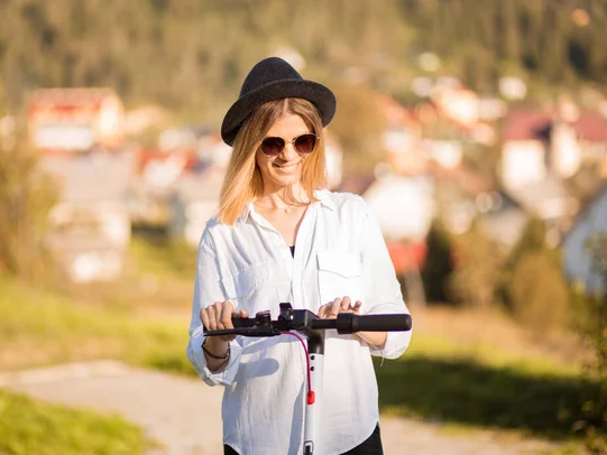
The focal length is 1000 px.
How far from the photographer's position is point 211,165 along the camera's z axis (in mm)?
76776

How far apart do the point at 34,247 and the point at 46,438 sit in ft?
95.2

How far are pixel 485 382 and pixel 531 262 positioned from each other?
96.2 feet

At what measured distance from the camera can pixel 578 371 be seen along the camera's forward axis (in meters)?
10.4

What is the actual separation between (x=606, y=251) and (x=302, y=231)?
3.88 m

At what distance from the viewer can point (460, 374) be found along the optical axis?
1011cm

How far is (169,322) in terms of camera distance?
23601mm

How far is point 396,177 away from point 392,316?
61964mm

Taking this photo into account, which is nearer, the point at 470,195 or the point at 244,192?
the point at 244,192

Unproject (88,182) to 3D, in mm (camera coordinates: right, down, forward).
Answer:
(-13489, -2846, 62820)

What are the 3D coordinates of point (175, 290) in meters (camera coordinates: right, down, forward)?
(-5.69, 2.82, 44.60)

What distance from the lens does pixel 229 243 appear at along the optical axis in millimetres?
2631

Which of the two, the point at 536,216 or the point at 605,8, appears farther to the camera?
the point at 536,216

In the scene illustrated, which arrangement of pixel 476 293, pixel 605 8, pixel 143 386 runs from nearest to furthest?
pixel 143 386, pixel 605 8, pixel 476 293

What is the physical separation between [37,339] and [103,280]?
3374cm

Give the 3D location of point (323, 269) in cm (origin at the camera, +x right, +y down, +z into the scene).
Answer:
(5, 11, 252)

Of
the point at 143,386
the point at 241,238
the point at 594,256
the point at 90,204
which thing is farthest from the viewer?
the point at 90,204

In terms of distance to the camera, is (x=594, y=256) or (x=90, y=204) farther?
(x=90, y=204)

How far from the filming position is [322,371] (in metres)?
2.46

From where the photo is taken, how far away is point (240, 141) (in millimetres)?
2664

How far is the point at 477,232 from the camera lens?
41.7 meters

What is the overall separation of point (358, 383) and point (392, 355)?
4.5 inches

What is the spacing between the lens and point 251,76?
2678 mm
